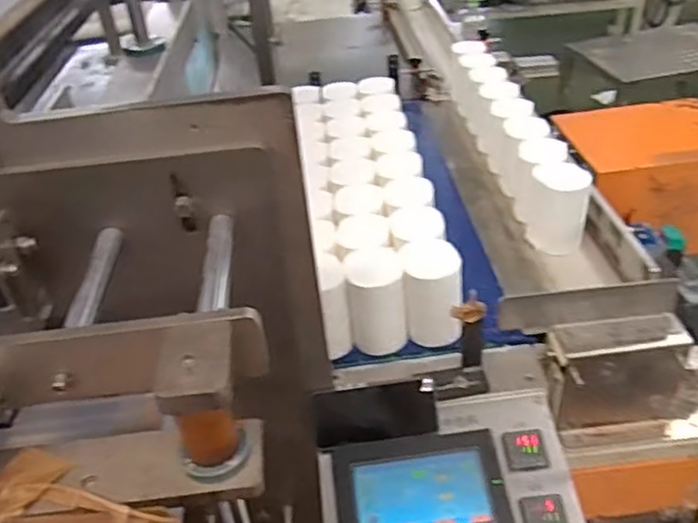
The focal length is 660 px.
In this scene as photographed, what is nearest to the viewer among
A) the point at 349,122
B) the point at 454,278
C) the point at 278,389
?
the point at 278,389

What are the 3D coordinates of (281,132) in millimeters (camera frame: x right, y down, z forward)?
(-65, -123, 630)

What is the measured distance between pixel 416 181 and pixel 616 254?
1.136 ft

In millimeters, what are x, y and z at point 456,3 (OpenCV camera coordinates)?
(407, -978, 2485)

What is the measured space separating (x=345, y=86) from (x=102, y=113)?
94.4cm

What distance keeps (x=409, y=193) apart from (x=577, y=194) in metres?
0.270

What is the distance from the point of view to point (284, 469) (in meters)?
1.000

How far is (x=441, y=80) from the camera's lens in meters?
1.763

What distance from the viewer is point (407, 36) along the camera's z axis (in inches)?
85.51

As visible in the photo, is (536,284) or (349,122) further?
(349,122)

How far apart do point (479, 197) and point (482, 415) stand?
582 mm

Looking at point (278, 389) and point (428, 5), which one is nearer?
point (278, 389)

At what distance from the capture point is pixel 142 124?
632 millimetres

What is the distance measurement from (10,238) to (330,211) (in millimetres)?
524

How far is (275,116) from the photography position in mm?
624

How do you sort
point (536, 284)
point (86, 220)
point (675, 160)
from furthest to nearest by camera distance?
point (675, 160) → point (536, 284) → point (86, 220)

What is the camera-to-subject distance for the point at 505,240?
116.4 cm

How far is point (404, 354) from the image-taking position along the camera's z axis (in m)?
0.977

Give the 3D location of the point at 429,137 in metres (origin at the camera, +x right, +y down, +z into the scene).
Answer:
(0.191, -0.297, 1.569)

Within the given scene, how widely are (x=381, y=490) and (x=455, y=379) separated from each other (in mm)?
181

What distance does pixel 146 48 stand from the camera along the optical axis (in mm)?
837

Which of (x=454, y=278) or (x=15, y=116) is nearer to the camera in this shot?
(x=15, y=116)

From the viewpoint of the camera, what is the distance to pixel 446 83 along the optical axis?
1.715 meters
